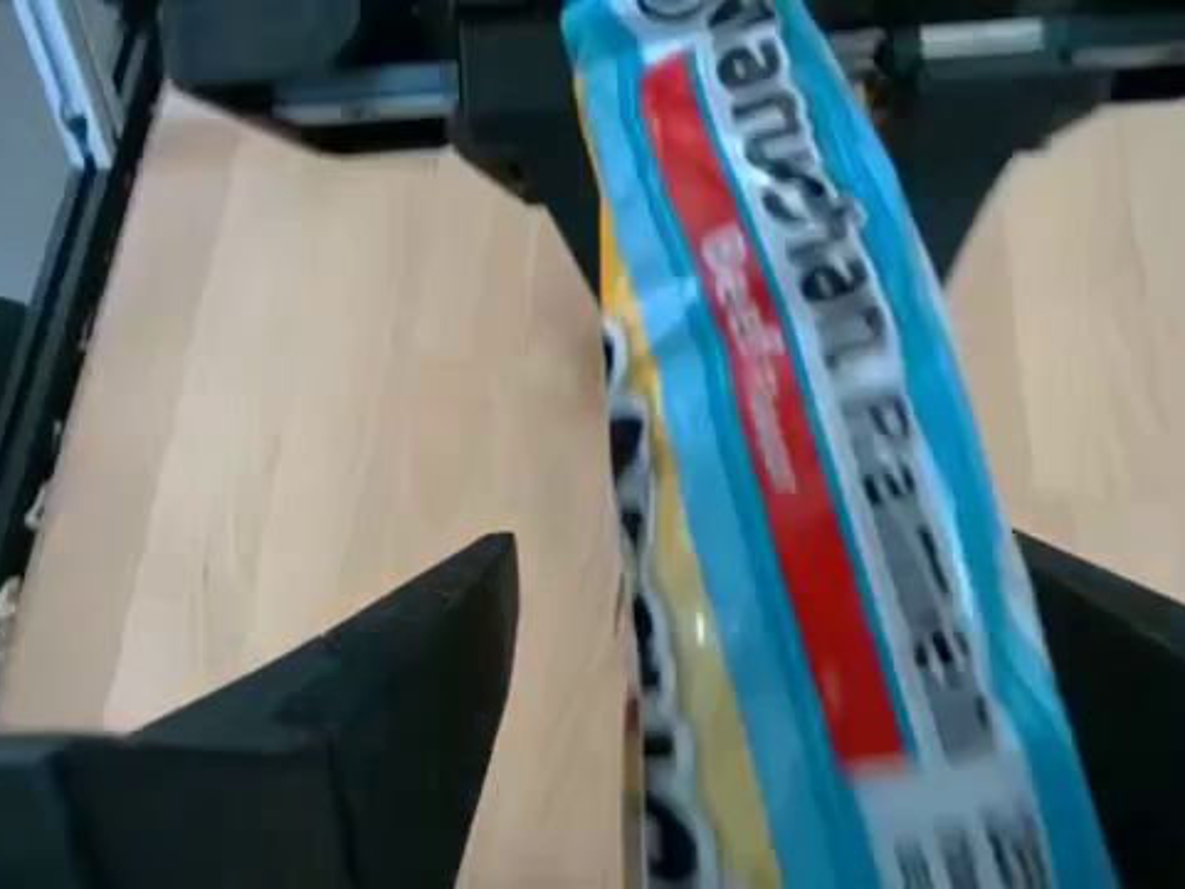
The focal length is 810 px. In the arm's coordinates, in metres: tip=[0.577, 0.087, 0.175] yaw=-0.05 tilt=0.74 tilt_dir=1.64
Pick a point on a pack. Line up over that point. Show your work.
Pack: at (793, 470)
Where the gripper would land: (747, 689)
Error right in the image ≈ 0.005 m
Error up in the image ≈ -0.002 m
Image right, in the arm's axes = (cos(yaw), sin(yaw)) = (cos(-0.05), sin(-0.05)) = (0.999, -0.050)
Image up, in the arm's axes = (-sin(yaw), cos(yaw)) = (0.050, 0.999)
Move = error right × image right + error up × image up = 0.005 × (0.999, -0.050) + (-0.002) × (0.050, 0.999) = (0.005, -0.002) m
Goal = tip + move = (0.577, 0.087) + (0.005, -0.002) = (0.582, 0.085) m
Length of the move = √(0.005² + (-0.002)²) = 0.005 m
Lined up before moving (within 0.02 m)? 0.005 < 0.02, so yes
